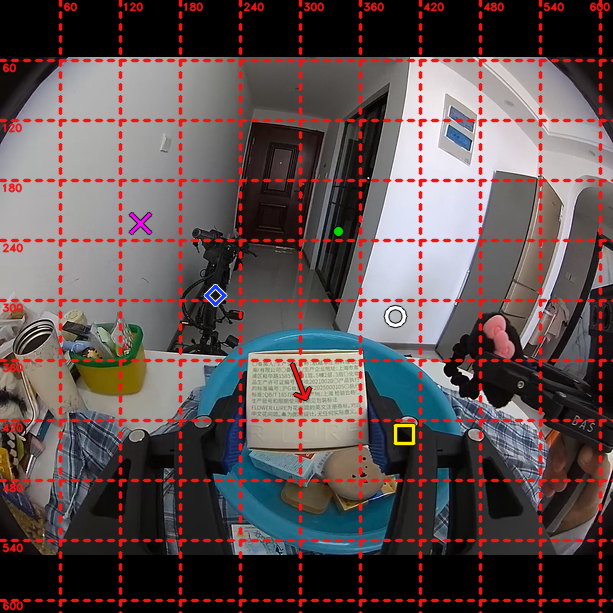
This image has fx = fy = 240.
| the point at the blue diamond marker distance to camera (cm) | 100.8 |
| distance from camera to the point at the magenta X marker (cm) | 80.7 |
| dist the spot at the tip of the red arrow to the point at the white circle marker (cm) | 181.7 |
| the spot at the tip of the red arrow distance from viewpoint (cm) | 9.3 |
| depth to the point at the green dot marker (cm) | 254.2 |
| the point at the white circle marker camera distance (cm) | 176.8 |
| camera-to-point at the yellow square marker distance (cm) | 7.1 |
